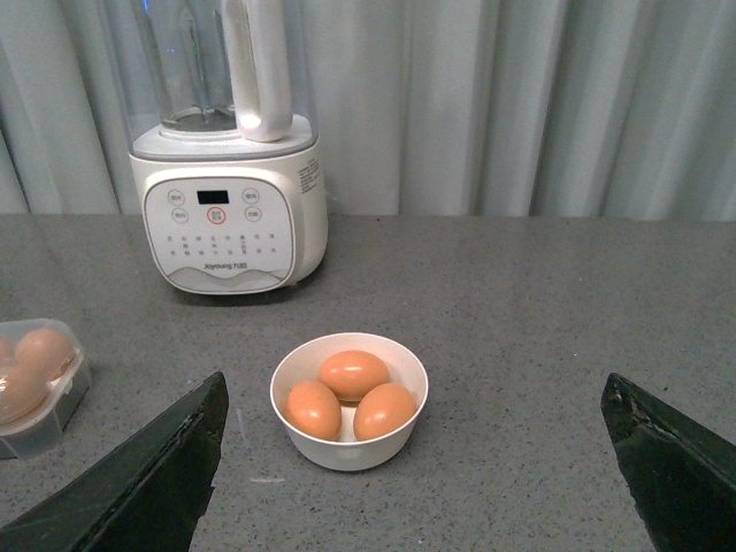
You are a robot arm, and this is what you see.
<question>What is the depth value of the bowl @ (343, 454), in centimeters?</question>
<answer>31.5 cm</answer>
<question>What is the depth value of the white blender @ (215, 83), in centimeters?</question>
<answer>49.7 cm</answer>
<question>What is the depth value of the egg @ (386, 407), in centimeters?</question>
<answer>33.2 cm</answer>
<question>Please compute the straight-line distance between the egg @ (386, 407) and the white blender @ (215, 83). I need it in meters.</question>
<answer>0.393 m</answer>
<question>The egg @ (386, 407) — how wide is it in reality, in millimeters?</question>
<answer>48 mm</answer>
